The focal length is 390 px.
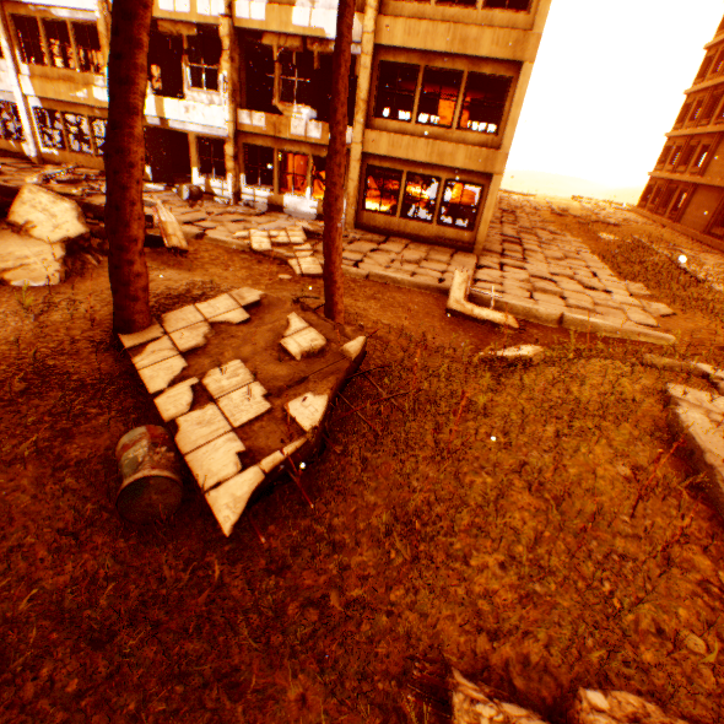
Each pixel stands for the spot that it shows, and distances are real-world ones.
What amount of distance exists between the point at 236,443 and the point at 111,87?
158 inches

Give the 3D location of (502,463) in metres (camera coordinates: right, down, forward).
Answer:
(1.41, 1.02, 3.88)

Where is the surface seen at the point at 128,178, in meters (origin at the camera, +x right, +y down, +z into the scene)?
(-2.74, -2.15, 4.71)

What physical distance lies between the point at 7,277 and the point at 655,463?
9.27 meters

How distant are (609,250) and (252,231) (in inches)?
640

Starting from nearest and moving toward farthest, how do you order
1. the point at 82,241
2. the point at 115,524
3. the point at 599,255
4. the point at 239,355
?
the point at 115,524 → the point at 239,355 → the point at 82,241 → the point at 599,255

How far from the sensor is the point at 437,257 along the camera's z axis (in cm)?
1302

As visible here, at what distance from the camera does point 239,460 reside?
3.91 m

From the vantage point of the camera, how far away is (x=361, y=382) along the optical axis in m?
5.59

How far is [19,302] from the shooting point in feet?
20.5

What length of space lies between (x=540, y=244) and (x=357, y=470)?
16.8 metres

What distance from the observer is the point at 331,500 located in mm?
3923

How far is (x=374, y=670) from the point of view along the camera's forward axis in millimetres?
2675

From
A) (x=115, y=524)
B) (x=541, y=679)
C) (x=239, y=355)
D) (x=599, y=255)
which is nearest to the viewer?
(x=541, y=679)

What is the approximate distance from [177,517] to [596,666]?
142 inches

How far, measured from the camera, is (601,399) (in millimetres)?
4697

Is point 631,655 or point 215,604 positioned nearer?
point 631,655

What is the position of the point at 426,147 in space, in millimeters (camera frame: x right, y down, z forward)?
(2191, -7221, 13340)

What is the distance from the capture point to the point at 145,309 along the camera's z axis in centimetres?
563

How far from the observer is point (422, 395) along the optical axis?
539 centimetres

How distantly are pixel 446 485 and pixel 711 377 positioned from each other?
5.04 metres

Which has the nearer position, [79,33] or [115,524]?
[115,524]

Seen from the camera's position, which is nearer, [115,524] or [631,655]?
[631,655]
